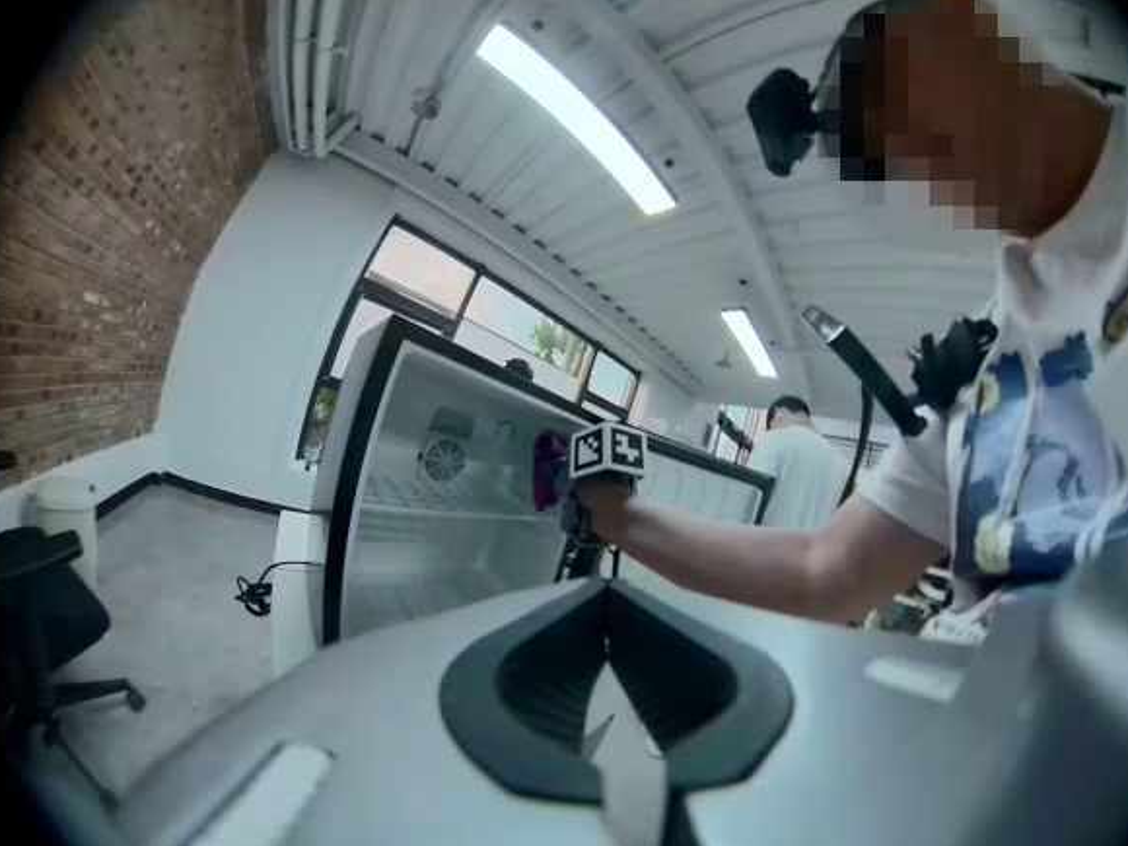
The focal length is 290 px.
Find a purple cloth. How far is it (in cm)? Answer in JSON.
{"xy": [551, 448], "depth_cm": 47.4}
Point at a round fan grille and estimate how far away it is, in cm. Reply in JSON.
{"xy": [444, 458], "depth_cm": 50.9}
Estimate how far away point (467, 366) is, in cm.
32.0
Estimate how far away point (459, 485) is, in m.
0.535
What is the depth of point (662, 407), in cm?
412.4
